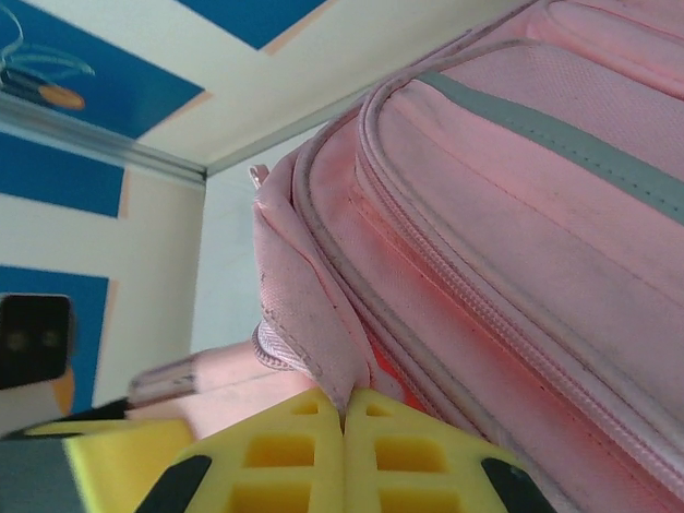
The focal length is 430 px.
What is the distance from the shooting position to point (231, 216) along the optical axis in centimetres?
74.5

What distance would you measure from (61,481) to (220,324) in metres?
0.585

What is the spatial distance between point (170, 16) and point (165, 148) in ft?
1.203

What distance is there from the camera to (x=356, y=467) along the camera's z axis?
61mm

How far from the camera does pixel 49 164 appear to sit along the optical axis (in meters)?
0.700

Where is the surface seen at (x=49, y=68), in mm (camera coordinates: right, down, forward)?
(-394, -253, 568)

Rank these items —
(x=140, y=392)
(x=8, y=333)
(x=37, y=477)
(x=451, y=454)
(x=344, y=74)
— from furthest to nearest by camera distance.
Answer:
(x=344, y=74) > (x=8, y=333) > (x=140, y=392) > (x=37, y=477) > (x=451, y=454)

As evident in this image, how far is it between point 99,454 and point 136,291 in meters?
0.706

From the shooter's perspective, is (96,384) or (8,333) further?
(96,384)

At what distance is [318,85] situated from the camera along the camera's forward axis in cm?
58.6

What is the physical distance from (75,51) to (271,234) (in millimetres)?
576

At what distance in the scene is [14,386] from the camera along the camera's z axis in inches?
7.39

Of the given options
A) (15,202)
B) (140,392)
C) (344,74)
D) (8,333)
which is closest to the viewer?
(140,392)

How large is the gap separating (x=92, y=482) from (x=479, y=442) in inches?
5.09

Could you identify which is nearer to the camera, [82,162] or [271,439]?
[271,439]

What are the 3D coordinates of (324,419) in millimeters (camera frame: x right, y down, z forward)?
(-3, 29, 75)

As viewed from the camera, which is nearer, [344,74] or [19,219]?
[344,74]

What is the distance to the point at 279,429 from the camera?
0.072 metres

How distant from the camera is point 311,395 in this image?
0.279 feet

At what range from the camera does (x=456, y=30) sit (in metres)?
0.472

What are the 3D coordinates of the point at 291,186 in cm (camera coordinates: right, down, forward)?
(-1.7, -2.3, 14.1)

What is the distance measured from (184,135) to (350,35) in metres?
0.389

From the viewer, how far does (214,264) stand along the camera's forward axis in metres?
0.758
